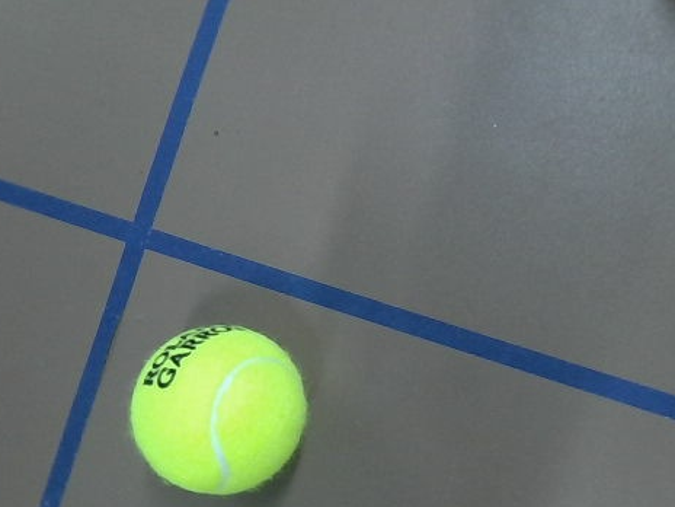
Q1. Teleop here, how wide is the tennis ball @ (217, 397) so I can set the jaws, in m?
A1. roughly 0.067 m

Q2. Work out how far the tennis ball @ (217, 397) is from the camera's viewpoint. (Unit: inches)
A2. roughly 9.8 in

